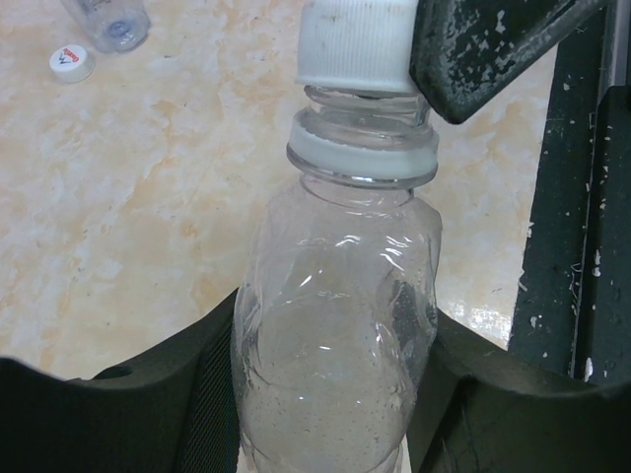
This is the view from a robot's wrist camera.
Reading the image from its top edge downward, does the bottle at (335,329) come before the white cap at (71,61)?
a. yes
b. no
b
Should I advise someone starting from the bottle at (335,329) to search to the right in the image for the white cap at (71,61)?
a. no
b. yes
a
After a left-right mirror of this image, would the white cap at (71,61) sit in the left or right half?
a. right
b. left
a
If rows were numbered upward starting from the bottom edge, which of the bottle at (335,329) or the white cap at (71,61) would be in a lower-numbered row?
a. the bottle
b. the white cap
a
